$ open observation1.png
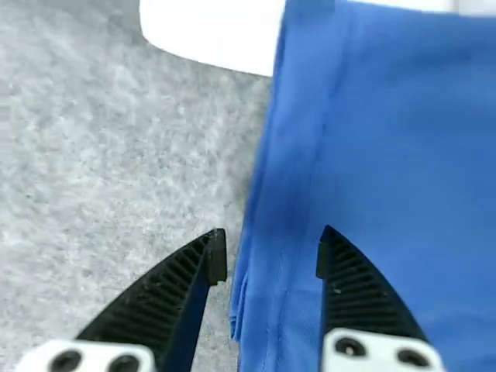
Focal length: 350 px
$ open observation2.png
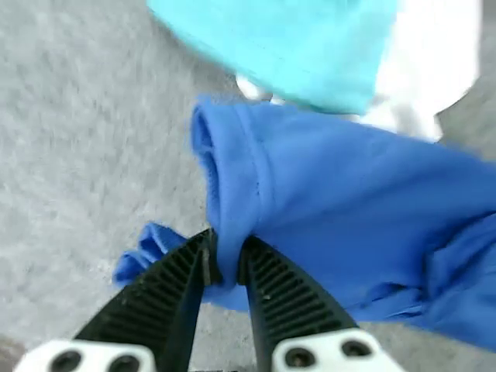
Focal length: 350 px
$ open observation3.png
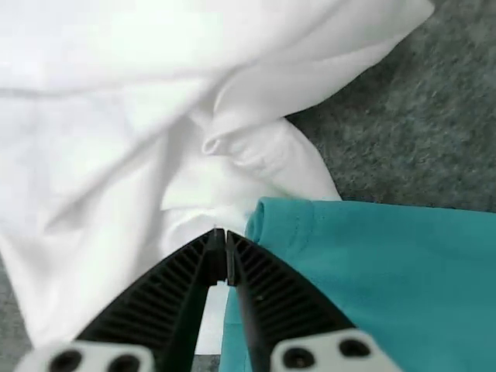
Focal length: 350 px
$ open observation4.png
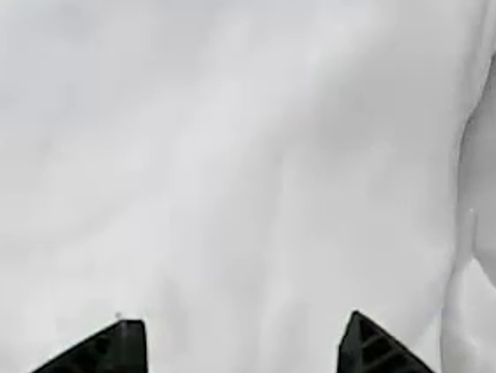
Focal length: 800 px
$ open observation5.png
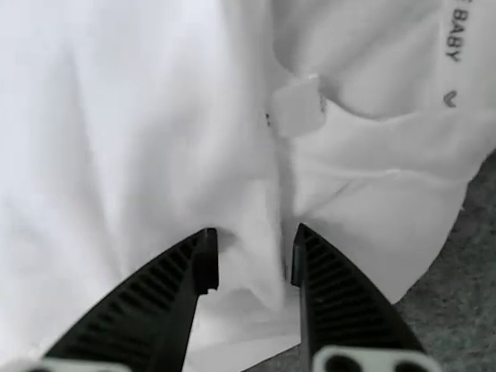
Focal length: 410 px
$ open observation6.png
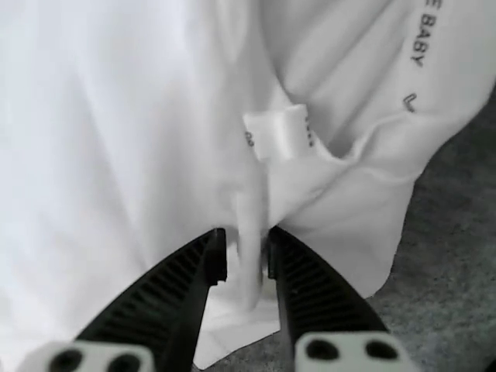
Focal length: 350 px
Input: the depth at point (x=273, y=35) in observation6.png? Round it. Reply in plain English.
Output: Around 10 centimetres.
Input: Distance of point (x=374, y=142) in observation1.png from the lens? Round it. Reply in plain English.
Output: The camera is 13 centimetres from point (x=374, y=142) in observation1.png.
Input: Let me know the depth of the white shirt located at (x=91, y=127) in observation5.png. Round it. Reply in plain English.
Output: Maybe 12 centimetres.
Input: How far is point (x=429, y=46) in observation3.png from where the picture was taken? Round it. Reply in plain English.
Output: The camera is 14 centimetres from point (x=429, y=46) in observation3.png.
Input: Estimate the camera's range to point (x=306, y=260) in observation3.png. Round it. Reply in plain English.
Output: Around 15 centimetres.
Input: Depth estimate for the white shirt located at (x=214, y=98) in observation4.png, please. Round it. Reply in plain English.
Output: About 21 centimetres.
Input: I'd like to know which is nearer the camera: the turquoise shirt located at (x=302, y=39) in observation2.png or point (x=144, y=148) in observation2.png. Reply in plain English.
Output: The turquoise shirt located at (x=302, y=39) in observation2.png, by the look of it.
